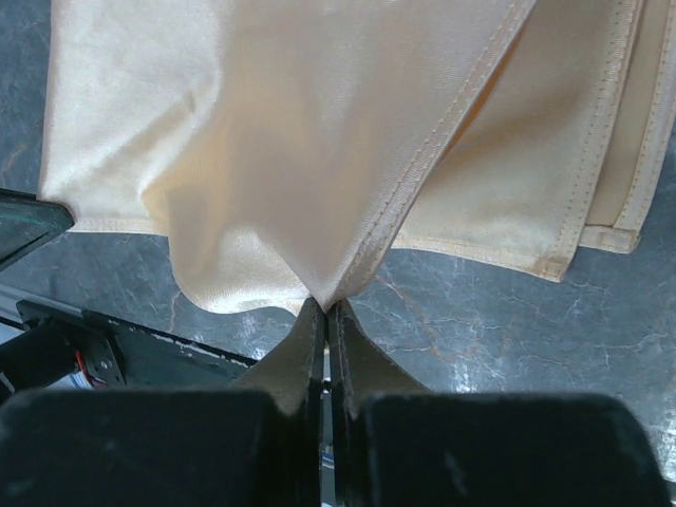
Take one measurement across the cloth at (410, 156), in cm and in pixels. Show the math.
True span ≈ 27.6 cm
Edge pixels: (43, 156), (661, 156)
Span in the image = 661 − 43 = 618 px
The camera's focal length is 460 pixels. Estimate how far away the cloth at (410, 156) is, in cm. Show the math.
Depth = focal length × true span ÷ span in the image = 460 × 27.6 ÷ 618 = 20.5 cm
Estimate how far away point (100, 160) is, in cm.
23.8
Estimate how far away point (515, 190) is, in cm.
18.1
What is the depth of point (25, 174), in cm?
41.4
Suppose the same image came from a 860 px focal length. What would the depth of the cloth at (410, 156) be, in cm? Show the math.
Depth = focal length × true span ÷ span in the image = 860 × 27.6 ÷ 618 = 38.4 cm
